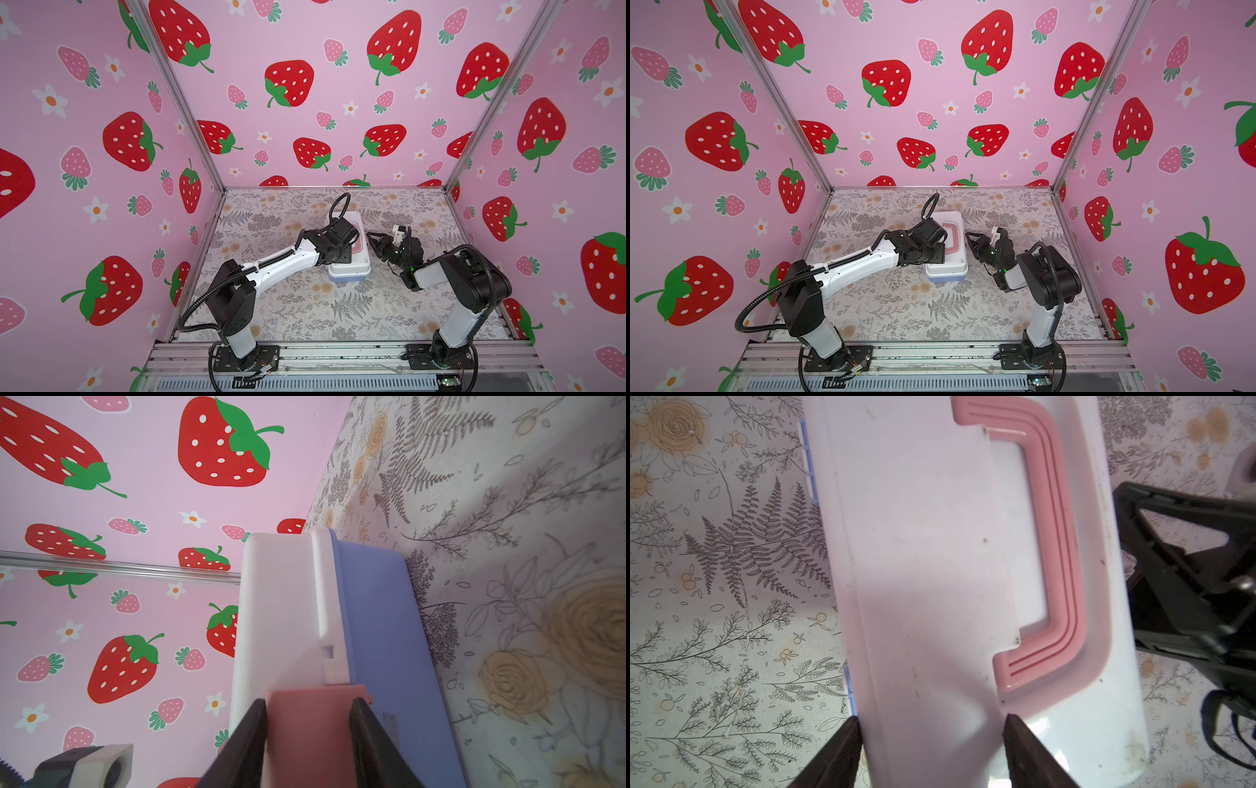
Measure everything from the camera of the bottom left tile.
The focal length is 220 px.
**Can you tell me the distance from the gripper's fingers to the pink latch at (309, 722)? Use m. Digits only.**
0.004

